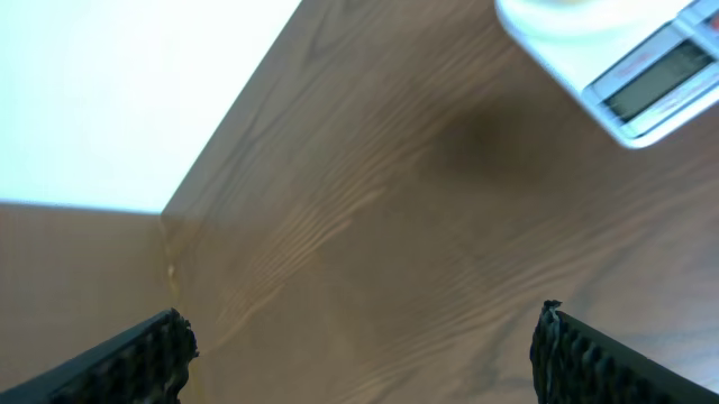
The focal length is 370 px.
Is the scale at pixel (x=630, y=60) on the left or right of the gripper as seen in the photo?
(A) right
(B) left
Answer: (A)
Is the display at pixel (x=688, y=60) on the left or right of the gripper as seen in the photo?
(A) right
(B) left
Answer: (A)
Along the gripper's forward direction, how far do the fingertips have left to the scale?
(A) 5.0 centimetres
(B) 13.4 centimetres
(C) 21.7 centimetres
(D) 8.2 centimetres
Answer: (C)
Is it an upward or downward move in the gripper's image to point at the display?
(A) down
(B) up
Answer: (B)
